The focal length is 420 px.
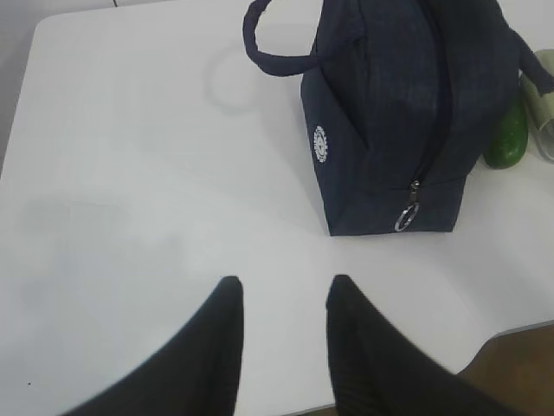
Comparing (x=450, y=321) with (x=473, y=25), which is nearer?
(x=473, y=25)

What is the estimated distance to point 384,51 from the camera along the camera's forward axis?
0.283m

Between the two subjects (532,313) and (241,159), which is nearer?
(532,313)

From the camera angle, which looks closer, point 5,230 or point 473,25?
point 473,25

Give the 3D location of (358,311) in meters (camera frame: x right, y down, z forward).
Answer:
(0.018, 0.026, 0.095)

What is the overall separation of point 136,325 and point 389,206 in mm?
238

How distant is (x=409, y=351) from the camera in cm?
8.1

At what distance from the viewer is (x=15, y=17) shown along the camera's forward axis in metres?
0.626

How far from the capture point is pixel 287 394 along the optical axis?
33.6cm

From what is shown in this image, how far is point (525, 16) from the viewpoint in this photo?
0.608m

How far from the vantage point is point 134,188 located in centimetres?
45.2

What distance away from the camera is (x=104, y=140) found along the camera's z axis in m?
0.491

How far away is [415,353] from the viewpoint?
0.259 ft

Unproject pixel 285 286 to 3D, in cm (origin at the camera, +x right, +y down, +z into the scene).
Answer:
(0.7, 8.4, 38.7)

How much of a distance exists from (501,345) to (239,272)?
9.05 inches

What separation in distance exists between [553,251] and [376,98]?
0.831ft

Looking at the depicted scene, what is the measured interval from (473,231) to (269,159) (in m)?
0.219
